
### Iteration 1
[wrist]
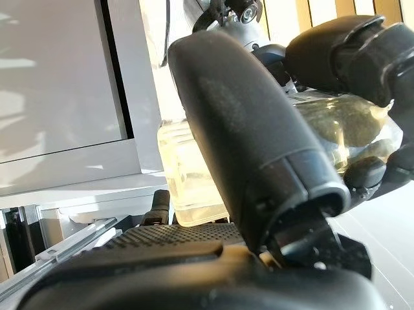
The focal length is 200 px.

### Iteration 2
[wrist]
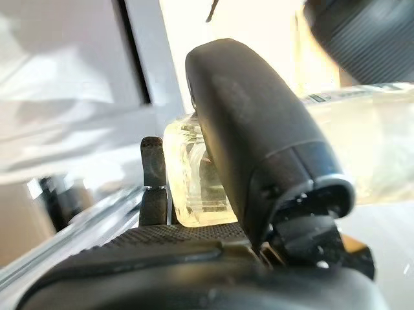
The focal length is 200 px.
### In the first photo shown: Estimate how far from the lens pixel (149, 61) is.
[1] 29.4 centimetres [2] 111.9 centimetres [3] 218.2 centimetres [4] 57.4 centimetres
1

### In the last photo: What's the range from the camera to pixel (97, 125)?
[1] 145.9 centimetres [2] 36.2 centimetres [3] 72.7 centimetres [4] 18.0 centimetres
2

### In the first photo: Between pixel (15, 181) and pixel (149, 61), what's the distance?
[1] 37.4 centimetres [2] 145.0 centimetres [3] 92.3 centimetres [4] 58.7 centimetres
1

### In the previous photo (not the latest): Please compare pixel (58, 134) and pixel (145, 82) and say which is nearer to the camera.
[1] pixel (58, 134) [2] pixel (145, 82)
2

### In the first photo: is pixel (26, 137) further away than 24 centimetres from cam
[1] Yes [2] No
1

